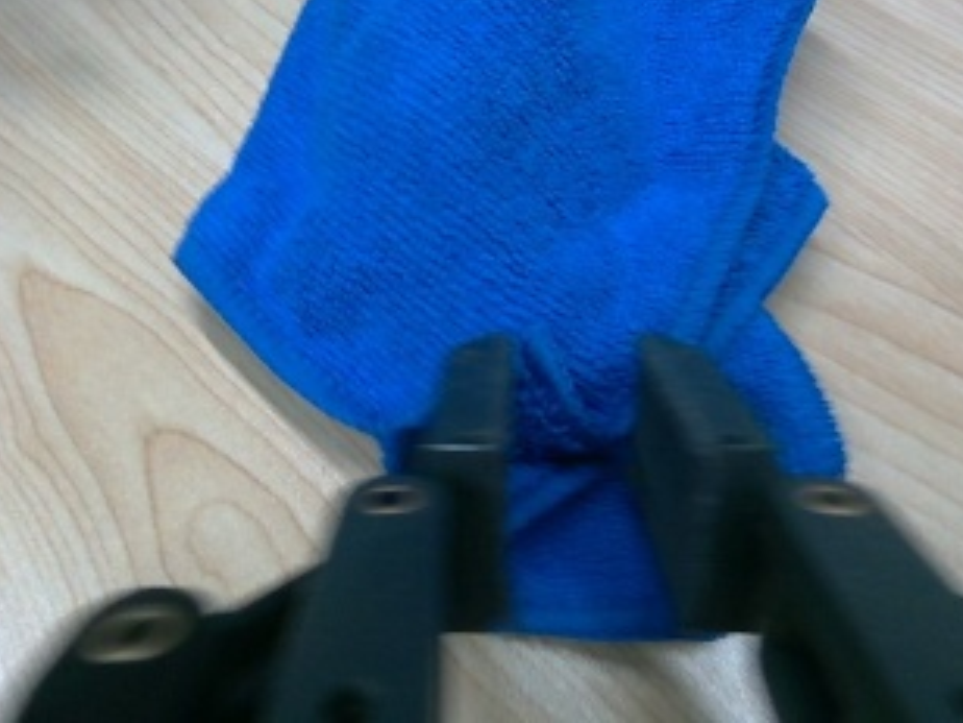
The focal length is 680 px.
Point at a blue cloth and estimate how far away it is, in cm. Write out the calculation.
Pixel: (514, 173)
Opposite edges: (214, 305), (761, 305)
Size in the image = 761 - 214 = 547 px
True size ≈ 9.6 cm
Distance from the camera = focal length × true size / size in the image = 680 × 9.6 / 547 = 11.9 cm
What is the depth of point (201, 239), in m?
0.123
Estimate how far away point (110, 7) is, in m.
0.202
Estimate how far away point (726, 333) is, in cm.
10.9
